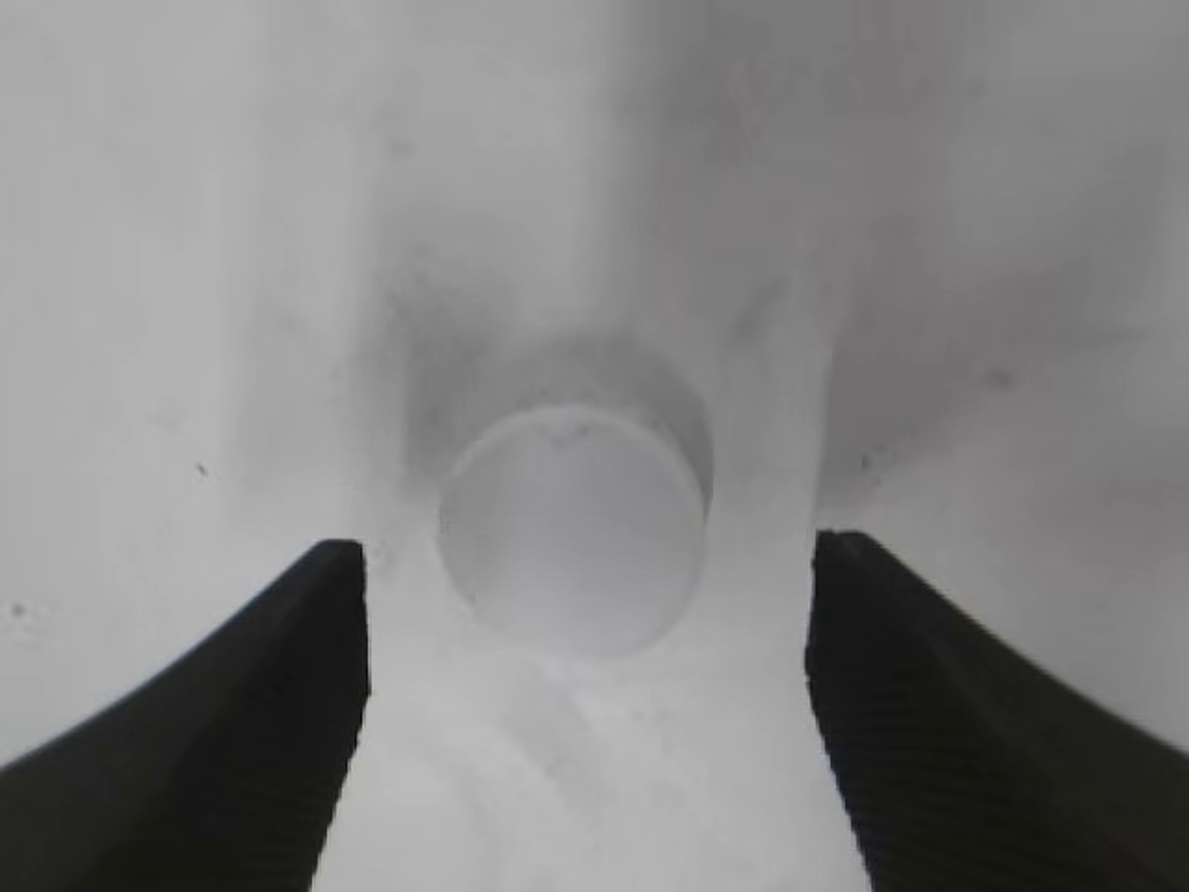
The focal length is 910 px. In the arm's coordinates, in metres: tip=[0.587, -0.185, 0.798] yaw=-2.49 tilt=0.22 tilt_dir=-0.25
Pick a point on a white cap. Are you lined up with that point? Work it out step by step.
White cap: pixel (573, 526)
Spot straight below the gripper: (605, 544)
Error right in the image ≈ -0.005 m
Error up in the image ≈ 0.003 m
Image right, in the arm's axes = (cos(yaw), sin(yaw)) = (cos(-2.49), sin(-2.49)) = (-0.795, -0.606)
Image up, in the arm's axes = (-sin(yaw), cos(yaw)) = (0.606, -0.795)
Move = error right × image right + error up × image up = -0.005 × (-0.795, -0.606) + 0.003 × (0.606, -0.795) = (0.006, 0.001) m
New position = tip + move = (0.587, -0.185) + (0.006, 0.001) = (0.593, -0.184) m
Length of the move = √(0.006² + 0.001²) = 0.006 m
Lined up (within 0.02 m)? 0.006 < 0.02, so yes
